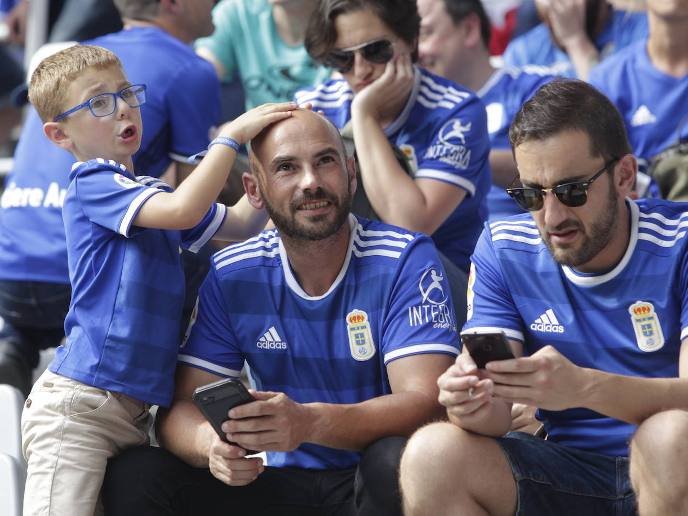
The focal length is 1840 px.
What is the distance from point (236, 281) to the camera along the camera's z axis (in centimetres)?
543

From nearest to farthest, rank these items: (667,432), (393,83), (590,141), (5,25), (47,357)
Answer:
(667,432)
(590,141)
(393,83)
(47,357)
(5,25)

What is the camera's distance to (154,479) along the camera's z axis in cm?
498

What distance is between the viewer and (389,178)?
6.52 m

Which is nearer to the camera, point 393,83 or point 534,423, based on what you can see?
point 534,423

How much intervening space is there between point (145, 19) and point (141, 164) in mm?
924

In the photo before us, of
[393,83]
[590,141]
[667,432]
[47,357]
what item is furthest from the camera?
[47,357]

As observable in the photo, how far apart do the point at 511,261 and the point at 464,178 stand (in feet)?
5.70

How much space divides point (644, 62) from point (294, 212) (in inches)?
126

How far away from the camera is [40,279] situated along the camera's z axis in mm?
7183

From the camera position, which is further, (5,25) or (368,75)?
(5,25)

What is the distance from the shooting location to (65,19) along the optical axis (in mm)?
9974

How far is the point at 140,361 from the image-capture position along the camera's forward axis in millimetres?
5098

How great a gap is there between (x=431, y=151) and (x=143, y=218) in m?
2.05

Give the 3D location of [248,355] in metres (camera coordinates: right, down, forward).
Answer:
(-0.28, 0.29, 5.42)

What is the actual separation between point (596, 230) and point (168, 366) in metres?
1.29

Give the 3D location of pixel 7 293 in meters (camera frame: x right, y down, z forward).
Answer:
(-1.34, 0.14, 7.33)

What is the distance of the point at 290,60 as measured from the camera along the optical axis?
9.47 metres

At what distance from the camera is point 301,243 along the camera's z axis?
530 centimetres

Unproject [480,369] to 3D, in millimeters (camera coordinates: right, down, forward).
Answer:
(323, 264, 4346)

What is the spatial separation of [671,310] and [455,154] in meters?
2.14

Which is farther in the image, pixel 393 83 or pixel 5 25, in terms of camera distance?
pixel 5 25

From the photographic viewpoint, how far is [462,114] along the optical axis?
6.89 meters
